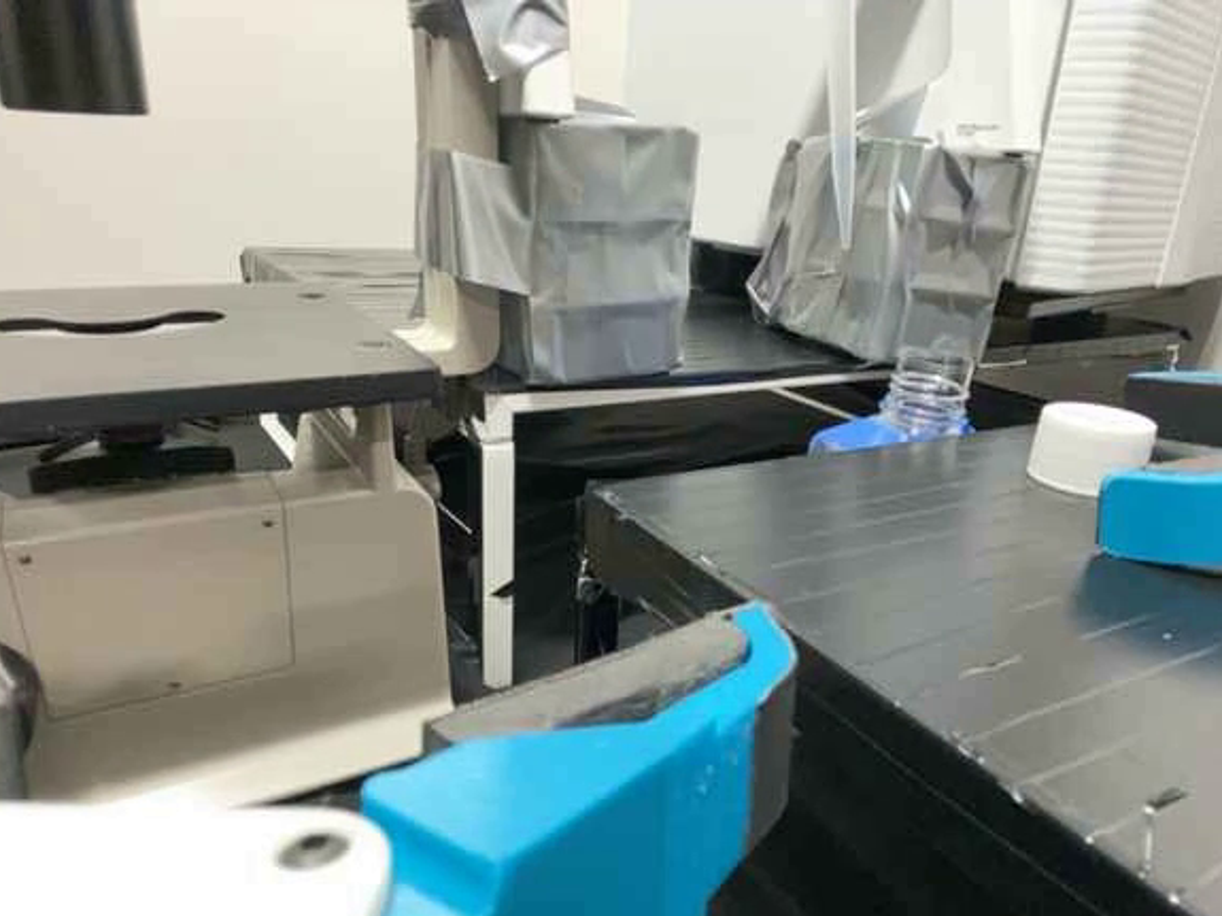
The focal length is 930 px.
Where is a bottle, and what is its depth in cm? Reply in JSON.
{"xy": [929, 387], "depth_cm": 41.4}
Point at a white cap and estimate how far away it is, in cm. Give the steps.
Position in the image: (1084, 440)
Opposite edges: (1082, 494), (1102, 407)
Span in the image = sqrt((1102 - 1082)^2 + (494 - 407)^2) = 89 px
Physical span ≈ 3.4 cm
Depth = focal length * physical span / span in the image = 930 * 3.4 / 89 = 35.5 cm
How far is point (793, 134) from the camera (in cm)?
61.6
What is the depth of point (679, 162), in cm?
41.6
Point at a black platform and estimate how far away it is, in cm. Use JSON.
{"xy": [1065, 753], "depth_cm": 18.9}
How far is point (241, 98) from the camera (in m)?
0.820
